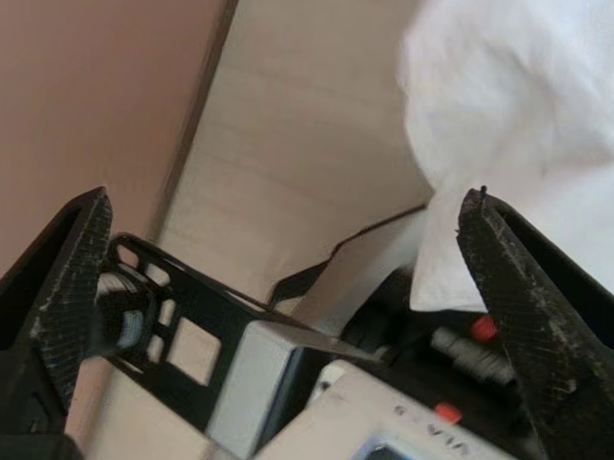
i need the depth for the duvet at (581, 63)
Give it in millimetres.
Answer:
around 253 mm
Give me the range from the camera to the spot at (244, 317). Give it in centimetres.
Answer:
around 48.2 cm
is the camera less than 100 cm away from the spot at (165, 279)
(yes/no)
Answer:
yes
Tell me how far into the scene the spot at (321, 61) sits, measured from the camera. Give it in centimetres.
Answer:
around 95.5 cm
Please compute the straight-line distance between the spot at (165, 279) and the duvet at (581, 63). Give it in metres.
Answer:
around 0.425 m
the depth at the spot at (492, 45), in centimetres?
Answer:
around 28.2 cm
